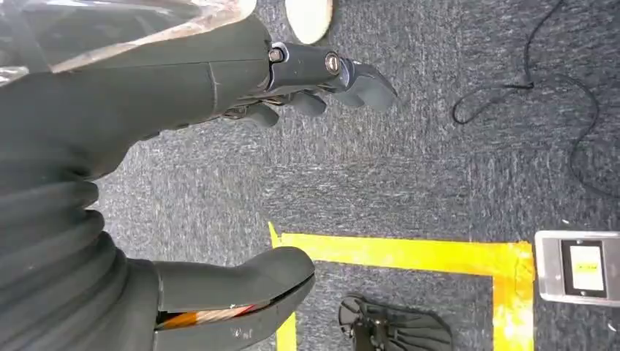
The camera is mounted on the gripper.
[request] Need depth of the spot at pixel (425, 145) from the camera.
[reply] 58 cm
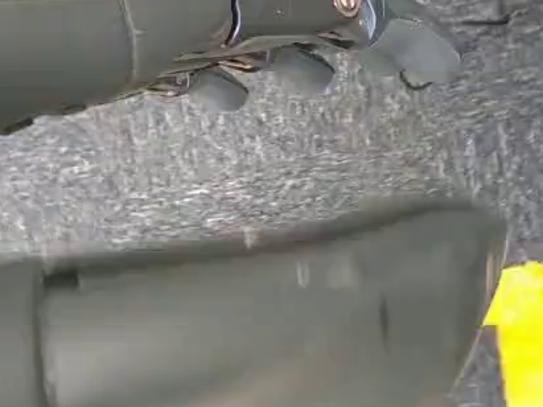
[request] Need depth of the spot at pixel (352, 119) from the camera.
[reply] 65 cm
